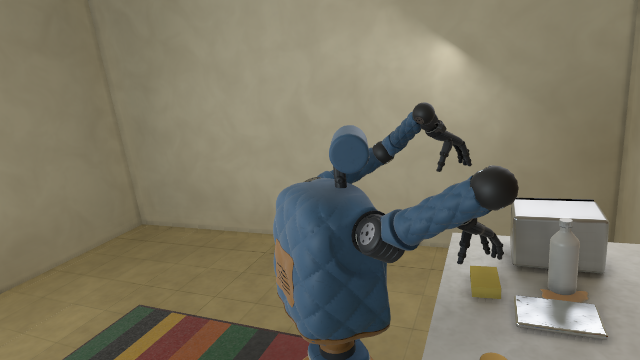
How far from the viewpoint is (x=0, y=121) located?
3478mm

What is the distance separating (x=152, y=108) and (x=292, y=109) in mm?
1709

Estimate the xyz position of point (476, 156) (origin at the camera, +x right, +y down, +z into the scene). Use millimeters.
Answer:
(1235, -185, 3108)

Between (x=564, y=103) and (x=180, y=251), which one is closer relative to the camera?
(x=564, y=103)

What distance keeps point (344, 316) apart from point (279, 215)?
0.361 meters

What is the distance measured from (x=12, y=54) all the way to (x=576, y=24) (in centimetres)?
458.2

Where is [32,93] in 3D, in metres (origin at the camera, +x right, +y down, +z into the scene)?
(-2.712, -0.816, 3.715)

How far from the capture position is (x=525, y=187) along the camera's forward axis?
3.032 metres

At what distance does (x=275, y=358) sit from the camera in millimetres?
2277

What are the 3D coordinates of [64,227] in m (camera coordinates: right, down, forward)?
(-2.599, 0.483, 4.006)

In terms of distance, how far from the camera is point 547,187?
2971mm

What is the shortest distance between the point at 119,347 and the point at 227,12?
9.358 ft

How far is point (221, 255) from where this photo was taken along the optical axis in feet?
12.361

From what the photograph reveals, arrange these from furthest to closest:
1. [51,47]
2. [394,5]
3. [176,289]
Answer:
[51,47] > [176,289] > [394,5]

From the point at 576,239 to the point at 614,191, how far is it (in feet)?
7.225

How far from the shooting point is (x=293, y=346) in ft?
7.742

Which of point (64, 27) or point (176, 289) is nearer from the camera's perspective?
point (176, 289)

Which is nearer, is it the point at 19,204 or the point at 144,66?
the point at 19,204

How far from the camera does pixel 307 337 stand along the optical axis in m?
1.135

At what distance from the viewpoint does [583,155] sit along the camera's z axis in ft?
9.248

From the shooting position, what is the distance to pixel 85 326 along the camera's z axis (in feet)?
9.365

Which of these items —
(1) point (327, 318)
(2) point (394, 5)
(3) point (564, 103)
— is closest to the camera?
(1) point (327, 318)

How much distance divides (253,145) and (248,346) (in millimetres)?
2038
